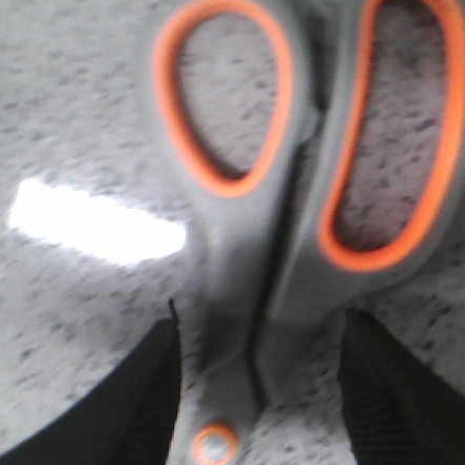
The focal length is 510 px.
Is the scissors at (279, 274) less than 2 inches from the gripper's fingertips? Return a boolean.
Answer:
True
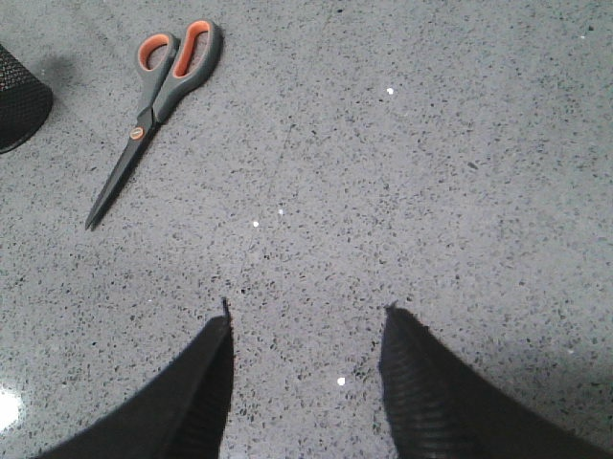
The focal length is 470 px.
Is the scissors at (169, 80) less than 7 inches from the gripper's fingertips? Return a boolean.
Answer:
False
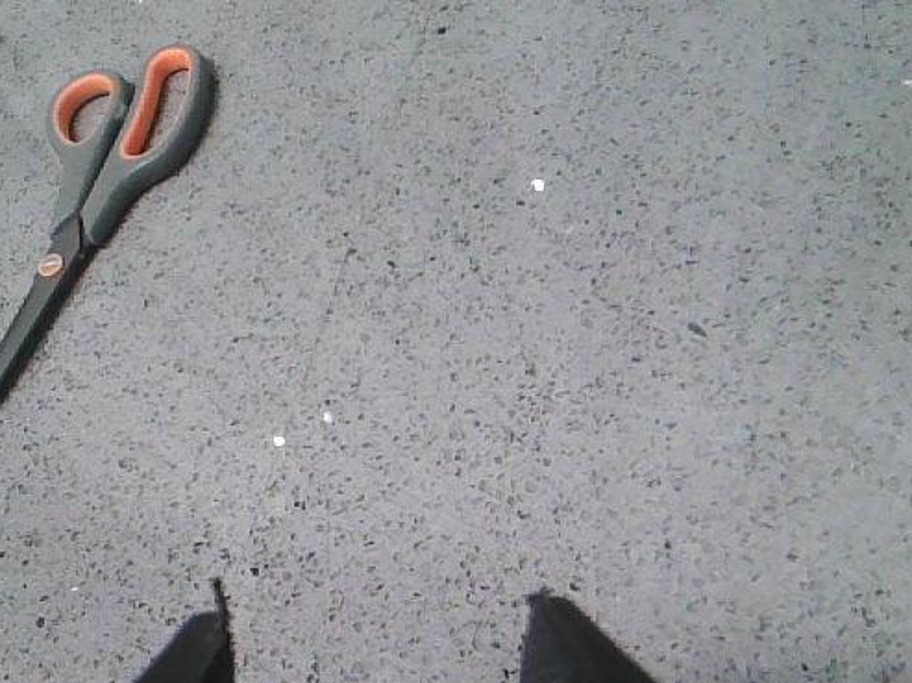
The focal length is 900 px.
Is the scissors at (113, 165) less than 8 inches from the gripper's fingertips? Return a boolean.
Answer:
False
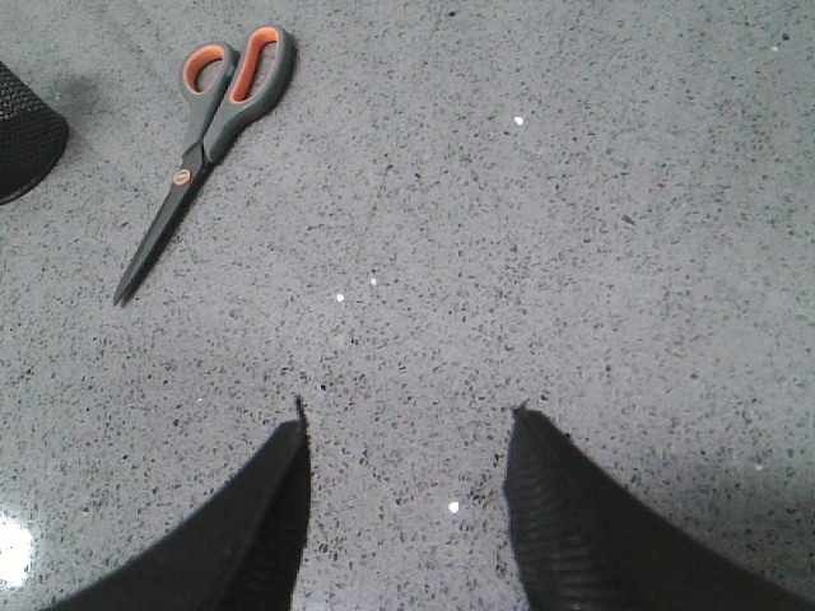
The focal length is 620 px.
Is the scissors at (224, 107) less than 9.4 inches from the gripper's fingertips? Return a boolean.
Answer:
False
